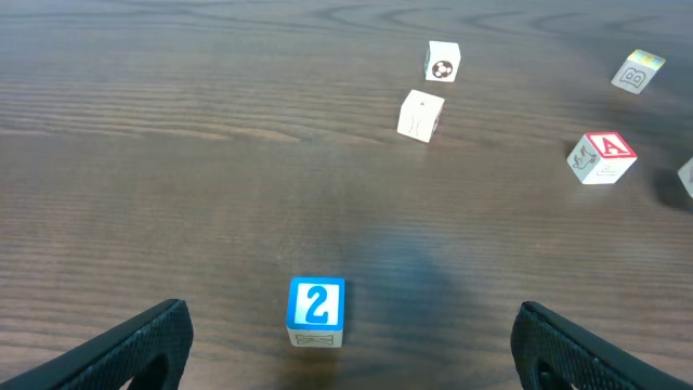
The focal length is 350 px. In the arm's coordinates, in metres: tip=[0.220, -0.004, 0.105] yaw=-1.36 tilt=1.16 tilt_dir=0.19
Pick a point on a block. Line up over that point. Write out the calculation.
Block: at (316, 293)
Spot straight below the gripper: below the picture
Error right in the picture ≈ -0.014 m
Error up in the picture ≈ 0.046 m
Picture right, in the arm's axes = (cos(yaw), sin(yaw)) = (cos(-1.36), sin(-1.36)) = (0.209, -0.978)
Picture up, in the arm's axes = (-sin(yaw), cos(yaw)) = (0.978, 0.209)
Move = error right × picture right + error up × picture up = -0.014 × (0.209, -0.978) + 0.046 × (0.978, 0.209) = (0.042, 0.023) m
Target = tip + move = (0.220, -0.004) + (0.042, 0.023) = (0.262, 0.019) m
Distance to move = √(0.042² + 0.023²) = 0.048 m
Lined up before moving (within 0.02 m)? 0.048 ≥ 0.02, so no
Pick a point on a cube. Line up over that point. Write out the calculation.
Cube: at (641, 65)
Spot straight below the gripper: below the picture
Error right in the picture ≈ 0.303 m
Error up in the picture ≈ 0.296 m
Picture right, in the arm's axes = (cos(yaw), sin(yaw)) = (cos(-1.36), sin(-1.36)) = (0.209, -0.978)
Picture up, in the arm's axes = (-sin(yaw), cos(yaw)) = (0.978, 0.209)
Move = error right × picture right + error up × picture up = 0.303 × (0.209, -0.978) + 0.296 × (0.978, 0.209) = (0.353, -0.234) m
Target = tip + move = (0.220, -0.004) + (0.353, -0.234) = (0.573, -0.238) m
Distance to move = √(0.353² + (-0.234)²) = 0.424 m
Lined up before moving (within 0.02 m)? 0.424 ≥ 0.02, so no
